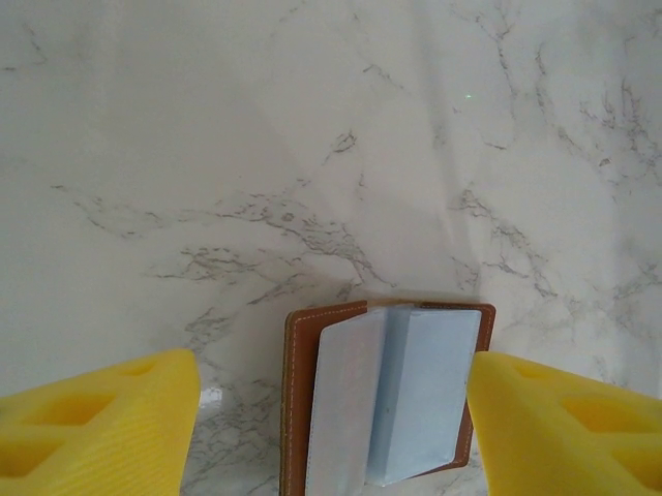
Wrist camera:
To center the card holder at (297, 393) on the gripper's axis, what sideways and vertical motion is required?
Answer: 14 millimetres left, then 49 millimetres down.
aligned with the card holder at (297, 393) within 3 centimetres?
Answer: No.
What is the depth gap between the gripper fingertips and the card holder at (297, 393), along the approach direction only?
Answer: 36 millimetres.
